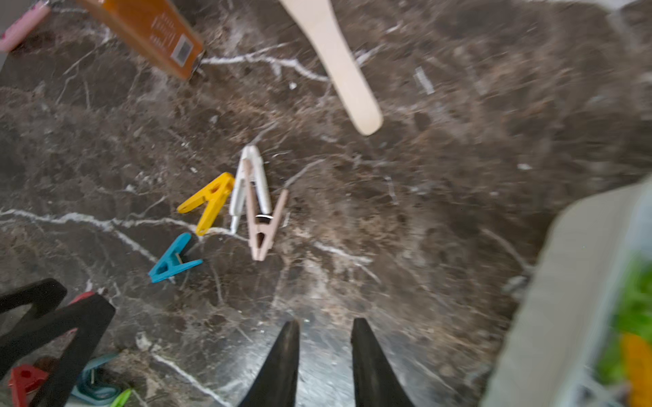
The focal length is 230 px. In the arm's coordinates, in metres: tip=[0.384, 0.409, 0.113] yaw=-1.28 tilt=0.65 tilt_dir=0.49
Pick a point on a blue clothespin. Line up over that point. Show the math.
Blue clothespin: pixel (173, 261)
Going straight down, the gripper lands at: (343, 290)
Gap right in the image ≈ -0.150 m
Gap up in the image ≈ 0.020 m
Image right, in the arm's axes = (cos(yaw), sin(yaw)) = (cos(-1.28), sin(-1.28)) = (0.287, -0.958)
Image up, in the arm's axes = (-sin(yaw), cos(yaw)) = (0.958, 0.287)
Move = gap right · image right + gap up · image up = -0.150 · (0.287, -0.958) + 0.020 · (0.958, 0.287) = (-0.024, 0.149) m
Target = tip + move = (0.384, 0.409) + (-0.024, 0.149) = (0.360, 0.558) m
Length of the move = √((-0.024)² + 0.149²) = 0.151 m
Already lined up (within 0.02 m)? 0.151 ≥ 0.02, so no
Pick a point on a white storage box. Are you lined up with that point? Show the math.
White storage box: pixel (564, 281)
Going straight down, the gripper lands at: (343, 290)
Gap right in the image ≈ 0.133 m
Gap up in the image ≈ 0.015 m
Image right, in the arm's axes = (cos(yaw), sin(yaw)) = (cos(-1.28), sin(-1.28)) = (0.287, -0.958)
Image up, in the arm's axes = (-sin(yaw), cos(yaw)) = (0.958, 0.287)
Move = gap right · image right + gap up · image up = 0.133 · (0.287, -0.958) + 0.015 · (0.958, 0.287) = (0.053, -0.123) m
Target = tip + move = (0.384, 0.409) + (0.053, -0.123) = (0.437, 0.286) m
Length of the move = √(0.053² + (-0.123)²) = 0.134 m
Lined up (within 0.02 m)? 0.134 ≥ 0.02, so no
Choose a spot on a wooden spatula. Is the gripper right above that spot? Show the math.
Wooden spatula: pixel (338, 70)
Going straight down, the gripper lands at: (343, 290)
Gap right in the image ≈ -0.002 m
Gap up in the image ≈ 0.181 m
Image right, in the arm's axes = (cos(yaw), sin(yaw)) = (cos(-1.28), sin(-1.28)) = (0.287, -0.958)
Image up, in the arm's axes = (-sin(yaw), cos(yaw)) = (0.958, 0.287)
Move = gap right · image right + gap up · image up = -0.002 · (0.287, -0.958) + 0.181 · (0.958, 0.287) = (0.173, 0.054) m
Target = tip + move = (0.384, 0.409) + (0.173, 0.054) = (0.557, 0.463) m
Length of the move = √(0.173² + 0.054²) = 0.181 m
Lined up (within 0.02 m)? 0.181 ≥ 0.02, so no
